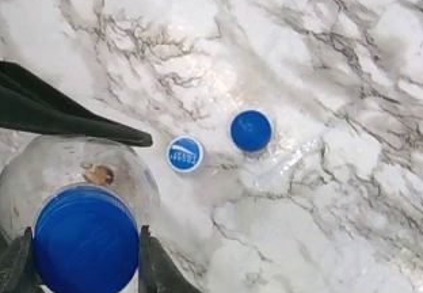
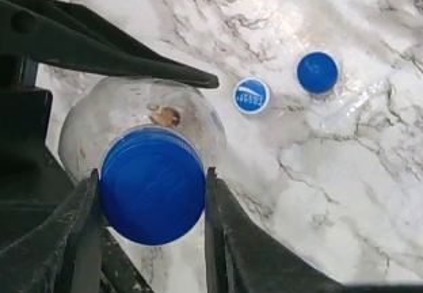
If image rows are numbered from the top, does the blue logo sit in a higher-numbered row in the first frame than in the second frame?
Yes

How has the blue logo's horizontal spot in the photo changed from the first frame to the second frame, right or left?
Right

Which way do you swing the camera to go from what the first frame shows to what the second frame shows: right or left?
Left

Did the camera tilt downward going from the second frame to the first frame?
No

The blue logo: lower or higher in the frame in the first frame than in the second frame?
Lower

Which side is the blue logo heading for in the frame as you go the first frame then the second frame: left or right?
Right

